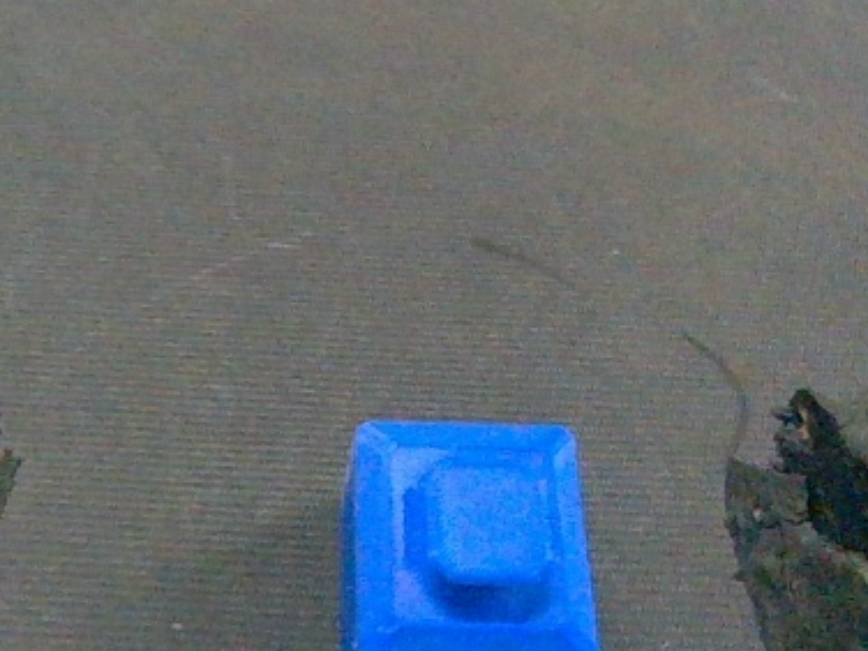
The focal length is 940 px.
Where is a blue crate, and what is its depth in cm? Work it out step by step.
Location: (467, 582)
Edge pixels: (345, 551), (585, 551)
Span in pixels = 585 - 345 = 240 px
Real span ≈ 4.8 cm
Distance = focal length × real span / span in pixels = 940 × 4.8 / 240 = 18.8 cm
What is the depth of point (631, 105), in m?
0.336
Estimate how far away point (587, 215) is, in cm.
30.7
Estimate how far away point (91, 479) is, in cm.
25.6
